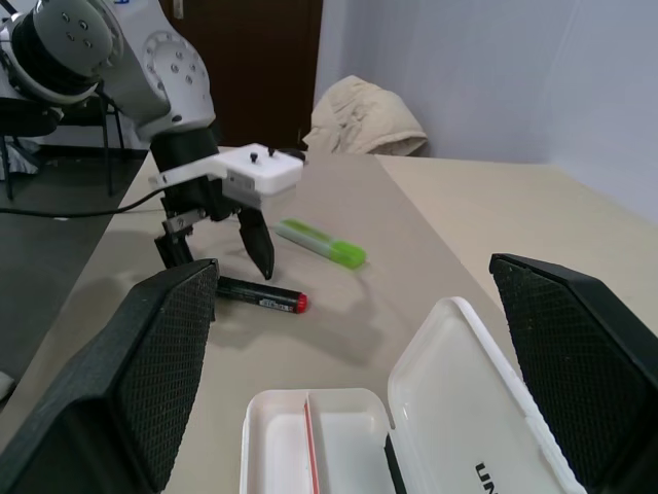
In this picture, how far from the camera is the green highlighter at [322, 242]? 46.5 centimeters
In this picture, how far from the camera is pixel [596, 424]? 6.5 centimeters
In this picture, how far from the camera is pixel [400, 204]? 62.2 centimeters
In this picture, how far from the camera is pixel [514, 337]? 9.1 centimeters
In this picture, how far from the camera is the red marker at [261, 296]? 36.4 centimeters
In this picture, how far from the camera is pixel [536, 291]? 8.2 centimeters
